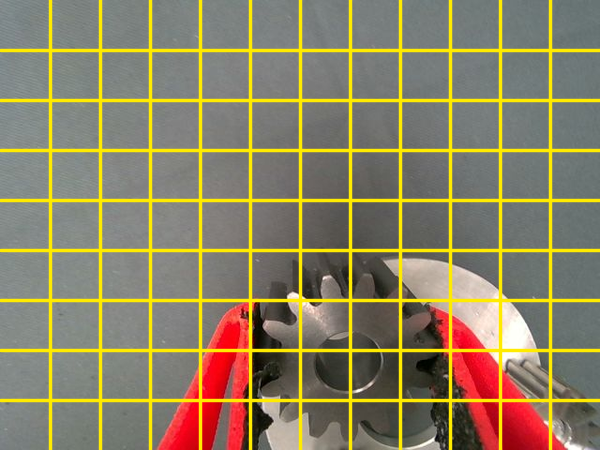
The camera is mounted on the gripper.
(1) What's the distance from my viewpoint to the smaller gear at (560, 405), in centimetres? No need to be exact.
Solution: Looking through the camera, the smaller gear at (560, 405) is about 16 cm away.
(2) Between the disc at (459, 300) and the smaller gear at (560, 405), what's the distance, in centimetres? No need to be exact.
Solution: Measured in 3D, the distance from the disc at (459, 300) to the smaller gear at (560, 405) is 6 cm.
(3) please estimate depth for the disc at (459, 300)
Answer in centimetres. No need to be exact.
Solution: In this image, the depth of the disc at (459, 300) is roughly 18 cm.
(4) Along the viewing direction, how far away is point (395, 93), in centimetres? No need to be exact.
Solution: Point (395, 93) lies at roughly 18 cm from the camera.
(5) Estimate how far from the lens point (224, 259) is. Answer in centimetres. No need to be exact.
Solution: Point (224, 259) appears at a camera distance of 18 cm.
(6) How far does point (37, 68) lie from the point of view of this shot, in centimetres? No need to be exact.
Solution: Measured from the camera, point (37, 68) is 17 cm away.
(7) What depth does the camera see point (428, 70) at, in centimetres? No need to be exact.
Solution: In this image, the depth of point (428, 70) is roughly 18 cm.
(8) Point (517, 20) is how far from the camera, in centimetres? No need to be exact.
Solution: From where the picture was taken, point (517, 20) is about 18 cm away.
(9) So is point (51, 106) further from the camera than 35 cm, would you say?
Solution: no
